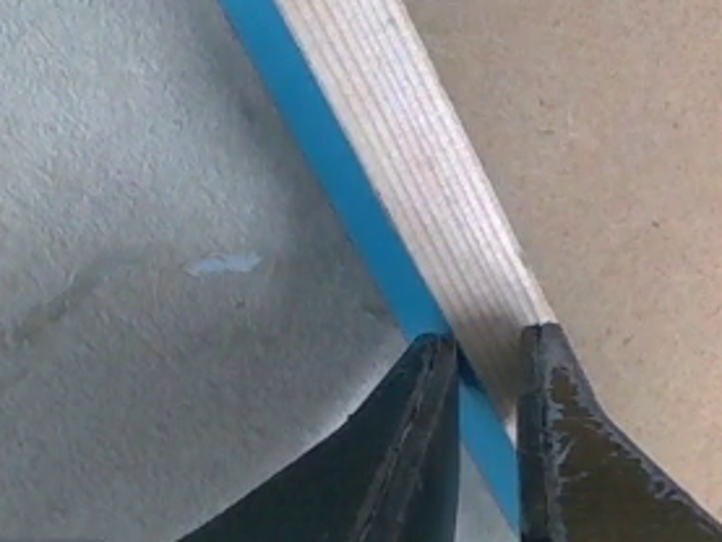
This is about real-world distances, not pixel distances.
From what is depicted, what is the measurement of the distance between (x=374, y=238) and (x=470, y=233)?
13 millimetres

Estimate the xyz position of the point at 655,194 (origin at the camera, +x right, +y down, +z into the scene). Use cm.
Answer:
(4.6, -1.2, 17.1)

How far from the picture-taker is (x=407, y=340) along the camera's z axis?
0.164 metres

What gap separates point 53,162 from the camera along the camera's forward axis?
14.1cm

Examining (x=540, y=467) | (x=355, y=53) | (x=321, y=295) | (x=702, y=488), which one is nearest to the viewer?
(x=540, y=467)

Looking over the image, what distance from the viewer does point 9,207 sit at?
0.459 ft

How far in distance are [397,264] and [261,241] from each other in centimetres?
1.8

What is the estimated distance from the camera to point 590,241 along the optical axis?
0.551 ft

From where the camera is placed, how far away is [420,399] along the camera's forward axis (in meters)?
0.116

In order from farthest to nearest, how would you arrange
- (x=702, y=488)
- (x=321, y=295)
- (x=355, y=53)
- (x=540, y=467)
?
(x=702, y=488)
(x=321, y=295)
(x=355, y=53)
(x=540, y=467)

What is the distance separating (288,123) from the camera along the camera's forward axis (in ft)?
0.494

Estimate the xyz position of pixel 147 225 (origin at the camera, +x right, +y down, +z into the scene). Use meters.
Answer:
(-0.026, -0.006, 0.147)

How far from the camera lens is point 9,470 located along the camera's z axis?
0.479 ft

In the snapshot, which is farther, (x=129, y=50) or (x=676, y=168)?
(x=676, y=168)

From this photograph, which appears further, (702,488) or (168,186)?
(702,488)

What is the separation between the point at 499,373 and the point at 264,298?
3.3 centimetres

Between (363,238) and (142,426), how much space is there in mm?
37

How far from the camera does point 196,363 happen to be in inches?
6.02

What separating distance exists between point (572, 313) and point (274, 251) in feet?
0.154

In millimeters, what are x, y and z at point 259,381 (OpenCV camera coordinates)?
(-13, 14, 157)

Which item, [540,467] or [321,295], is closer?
[540,467]

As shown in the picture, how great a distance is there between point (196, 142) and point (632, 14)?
0.066 metres

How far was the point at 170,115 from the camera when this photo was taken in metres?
0.145
